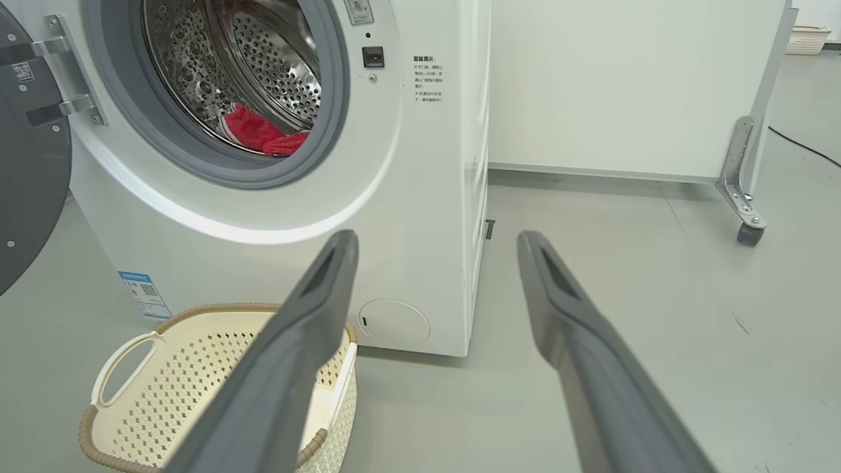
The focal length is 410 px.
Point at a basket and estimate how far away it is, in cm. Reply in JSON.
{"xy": [135, 425], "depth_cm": 47.2}
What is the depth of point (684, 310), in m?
0.693
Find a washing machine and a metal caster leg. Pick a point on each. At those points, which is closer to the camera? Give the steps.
Washing machine: at (135, 42), depth ≈ 50.3 cm
Metal caster leg: at (751, 229), depth ≈ 81.1 cm
Compare the depths: 50.3 < 81.1
Answer: washing machine
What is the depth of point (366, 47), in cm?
40.2
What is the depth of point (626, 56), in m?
0.833
